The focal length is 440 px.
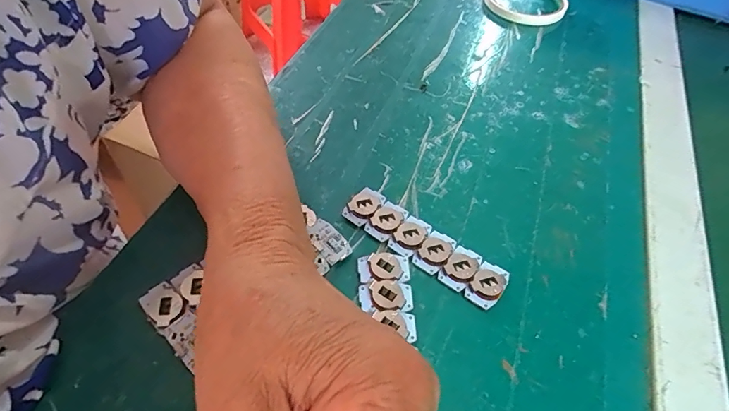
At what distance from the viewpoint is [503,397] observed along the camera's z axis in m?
0.220

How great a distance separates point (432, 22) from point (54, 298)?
0.401 metres

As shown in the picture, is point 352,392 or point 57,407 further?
point 57,407

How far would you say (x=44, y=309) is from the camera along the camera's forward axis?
21.3 centimetres

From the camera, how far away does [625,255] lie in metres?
0.280

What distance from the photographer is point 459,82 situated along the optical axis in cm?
38.6

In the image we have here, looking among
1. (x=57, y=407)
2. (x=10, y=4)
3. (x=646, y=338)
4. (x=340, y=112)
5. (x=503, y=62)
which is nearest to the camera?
(x=10, y=4)

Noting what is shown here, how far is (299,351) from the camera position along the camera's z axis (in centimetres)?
13.0

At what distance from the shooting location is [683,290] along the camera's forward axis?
0.884 ft

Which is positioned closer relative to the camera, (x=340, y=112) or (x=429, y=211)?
(x=429, y=211)

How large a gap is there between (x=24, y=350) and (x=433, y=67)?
35.3 centimetres

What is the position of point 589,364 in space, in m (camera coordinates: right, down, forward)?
(0.120, 0.085, 0.234)

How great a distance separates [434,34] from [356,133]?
170 millimetres

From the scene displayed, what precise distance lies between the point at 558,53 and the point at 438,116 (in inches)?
6.62

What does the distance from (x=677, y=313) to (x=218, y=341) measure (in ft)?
0.858

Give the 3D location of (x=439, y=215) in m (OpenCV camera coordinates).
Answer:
(0.050, 0.007, 0.291)

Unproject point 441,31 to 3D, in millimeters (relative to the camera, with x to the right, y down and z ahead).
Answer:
(77, -174, 439)

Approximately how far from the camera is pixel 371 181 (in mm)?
305

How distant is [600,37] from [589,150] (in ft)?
0.630

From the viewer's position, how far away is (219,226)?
0.178 metres

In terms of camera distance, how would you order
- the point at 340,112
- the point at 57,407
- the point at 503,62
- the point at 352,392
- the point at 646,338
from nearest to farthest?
1. the point at 352,392
2. the point at 57,407
3. the point at 646,338
4. the point at 340,112
5. the point at 503,62

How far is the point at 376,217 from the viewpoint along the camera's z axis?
0.911 feet

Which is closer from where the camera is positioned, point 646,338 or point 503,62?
point 646,338
